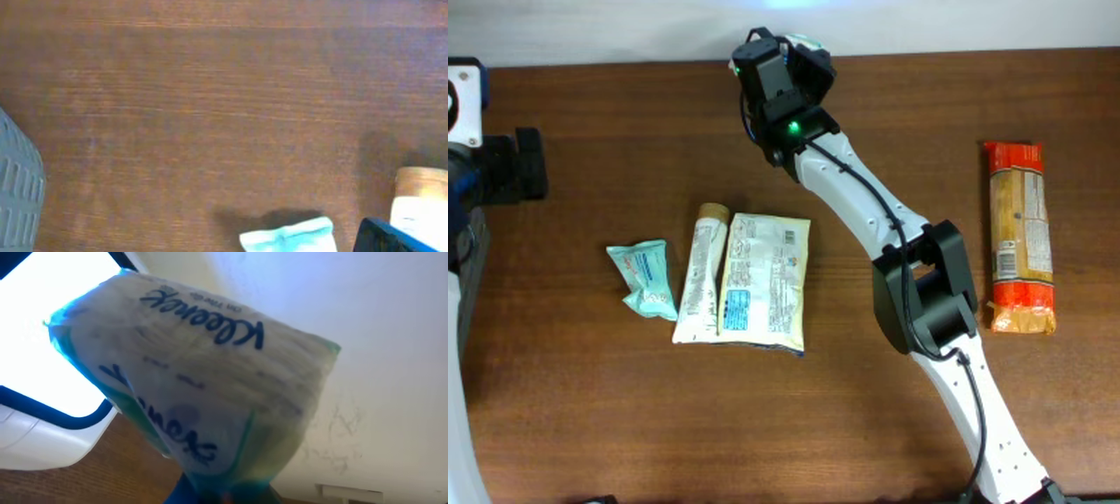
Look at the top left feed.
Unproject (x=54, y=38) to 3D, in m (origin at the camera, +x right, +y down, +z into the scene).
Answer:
(-0.199, -0.102, 0.471)

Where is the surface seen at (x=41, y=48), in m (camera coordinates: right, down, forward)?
(-0.213, -0.089, 0.467)

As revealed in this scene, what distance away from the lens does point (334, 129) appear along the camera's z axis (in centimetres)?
44.9

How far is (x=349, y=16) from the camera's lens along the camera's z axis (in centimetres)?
48.4

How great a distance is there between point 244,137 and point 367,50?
160mm

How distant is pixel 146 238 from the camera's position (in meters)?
0.41

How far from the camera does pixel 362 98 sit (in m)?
0.46

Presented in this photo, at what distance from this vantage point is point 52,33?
1.552ft

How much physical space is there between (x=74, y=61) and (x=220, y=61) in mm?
165

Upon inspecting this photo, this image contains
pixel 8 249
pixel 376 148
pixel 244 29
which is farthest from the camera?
pixel 244 29

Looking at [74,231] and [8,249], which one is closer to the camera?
[8,249]

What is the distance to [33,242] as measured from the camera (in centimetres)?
40.4

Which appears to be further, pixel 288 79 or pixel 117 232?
pixel 288 79

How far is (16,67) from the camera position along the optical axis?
18.12 inches

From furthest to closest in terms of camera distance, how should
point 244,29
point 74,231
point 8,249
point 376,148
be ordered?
point 244,29, point 376,148, point 74,231, point 8,249

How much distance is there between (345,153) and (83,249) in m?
0.27

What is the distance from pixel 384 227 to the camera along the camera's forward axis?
9.5 centimetres

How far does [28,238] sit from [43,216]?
0.04 m

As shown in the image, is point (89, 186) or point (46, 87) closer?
point (89, 186)

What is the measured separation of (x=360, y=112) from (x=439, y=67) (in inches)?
3.70

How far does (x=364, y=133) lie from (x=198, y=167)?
165 millimetres

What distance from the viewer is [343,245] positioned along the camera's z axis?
419 mm

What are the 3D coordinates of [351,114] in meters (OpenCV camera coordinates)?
(0.124, -0.012, 0.454)
